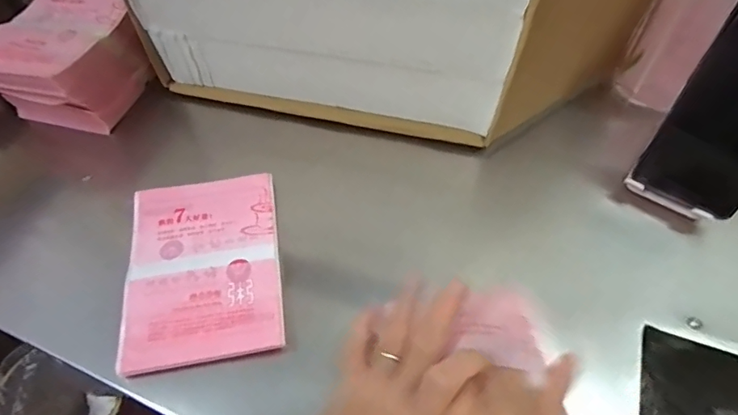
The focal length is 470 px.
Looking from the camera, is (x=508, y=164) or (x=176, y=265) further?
(x=508, y=164)

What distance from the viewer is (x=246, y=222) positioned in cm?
40.6

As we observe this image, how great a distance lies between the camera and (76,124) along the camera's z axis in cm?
48.5

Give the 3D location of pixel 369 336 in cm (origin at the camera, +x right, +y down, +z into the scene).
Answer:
(0.0, 8.7, 32.4)

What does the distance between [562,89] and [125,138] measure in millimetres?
467

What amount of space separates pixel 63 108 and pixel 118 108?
0.051 meters

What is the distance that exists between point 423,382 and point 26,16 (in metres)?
0.533

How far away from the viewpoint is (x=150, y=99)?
0.510m

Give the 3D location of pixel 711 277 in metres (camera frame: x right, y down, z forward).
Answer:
(0.282, 0.057, 0.414)

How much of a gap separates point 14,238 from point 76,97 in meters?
0.262

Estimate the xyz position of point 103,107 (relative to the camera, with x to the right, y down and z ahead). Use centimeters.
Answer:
(-27.6, -10.3, 46.5)

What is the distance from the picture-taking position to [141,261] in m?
0.384

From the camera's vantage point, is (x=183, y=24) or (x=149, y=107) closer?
(x=183, y=24)

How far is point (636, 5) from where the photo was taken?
437 mm

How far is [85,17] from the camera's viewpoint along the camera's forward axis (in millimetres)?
459

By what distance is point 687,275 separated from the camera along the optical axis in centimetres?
41.9

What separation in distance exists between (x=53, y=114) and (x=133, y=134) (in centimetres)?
8.1

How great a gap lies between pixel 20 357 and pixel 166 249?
2.044 feet

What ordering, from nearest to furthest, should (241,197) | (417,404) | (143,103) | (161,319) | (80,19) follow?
(417,404), (161,319), (241,197), (80,19), (143,103)

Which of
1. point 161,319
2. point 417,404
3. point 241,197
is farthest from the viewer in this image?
point 241,197

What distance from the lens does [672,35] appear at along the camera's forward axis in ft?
1.407

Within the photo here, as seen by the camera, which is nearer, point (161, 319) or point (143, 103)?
point (161, 319)

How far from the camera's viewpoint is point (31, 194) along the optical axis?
0.547 meters
